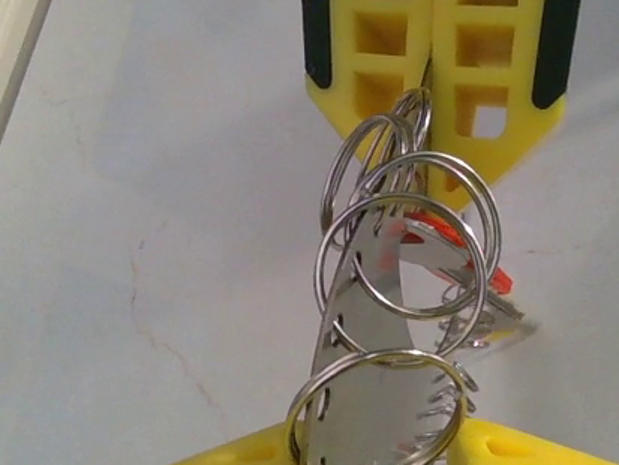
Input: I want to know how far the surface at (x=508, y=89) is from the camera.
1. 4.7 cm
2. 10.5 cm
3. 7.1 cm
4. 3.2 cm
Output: 2
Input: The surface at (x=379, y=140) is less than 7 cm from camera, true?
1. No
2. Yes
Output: 1
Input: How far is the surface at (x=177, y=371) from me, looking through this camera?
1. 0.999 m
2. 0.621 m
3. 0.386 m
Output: 3
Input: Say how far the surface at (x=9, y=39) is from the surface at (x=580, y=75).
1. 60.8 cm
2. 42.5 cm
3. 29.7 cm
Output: 1
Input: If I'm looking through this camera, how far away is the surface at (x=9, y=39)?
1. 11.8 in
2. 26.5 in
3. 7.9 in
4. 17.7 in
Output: 2
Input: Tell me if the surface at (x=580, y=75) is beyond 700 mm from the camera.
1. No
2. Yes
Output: 1
